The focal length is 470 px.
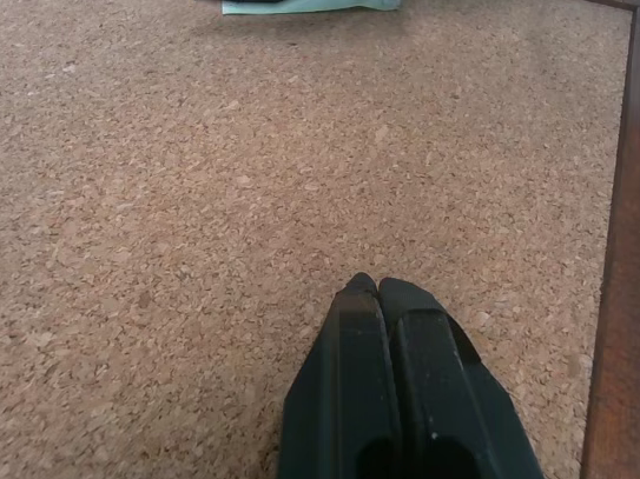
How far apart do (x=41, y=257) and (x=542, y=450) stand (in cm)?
11.8

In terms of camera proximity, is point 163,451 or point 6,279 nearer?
point 163,451

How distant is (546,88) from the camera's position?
0.165 meters

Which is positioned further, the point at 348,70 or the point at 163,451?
the point at 348,70

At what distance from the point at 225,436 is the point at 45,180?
8.9 cm

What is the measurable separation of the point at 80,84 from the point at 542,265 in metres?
0.155

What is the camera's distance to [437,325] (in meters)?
0.077

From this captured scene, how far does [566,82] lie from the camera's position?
0.553 feet

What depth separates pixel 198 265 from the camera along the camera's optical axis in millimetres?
111

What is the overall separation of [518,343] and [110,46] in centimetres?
17.1

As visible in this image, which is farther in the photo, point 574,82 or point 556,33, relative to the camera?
point 556,33

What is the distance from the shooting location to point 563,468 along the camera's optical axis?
0.273 feet

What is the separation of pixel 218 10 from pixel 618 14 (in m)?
0.178

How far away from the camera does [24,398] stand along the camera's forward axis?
0.090 metres

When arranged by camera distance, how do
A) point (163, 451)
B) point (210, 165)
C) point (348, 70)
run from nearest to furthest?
1. point (163, 451)
2. point (210, 165)
3. point (348, 70)

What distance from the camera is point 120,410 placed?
8.9cm

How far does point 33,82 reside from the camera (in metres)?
0.159

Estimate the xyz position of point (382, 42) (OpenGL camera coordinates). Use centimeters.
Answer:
(2.4, 7.7, -18.3)

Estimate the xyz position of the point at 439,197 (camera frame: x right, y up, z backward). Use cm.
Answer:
(3.3, 1.2, -12.8)

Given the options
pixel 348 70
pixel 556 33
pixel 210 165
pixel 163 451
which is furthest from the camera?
pixel 556 33

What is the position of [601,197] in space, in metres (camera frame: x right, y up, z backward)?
(0.081, 0.012, -0.130)

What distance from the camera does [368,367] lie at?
0.068 metres
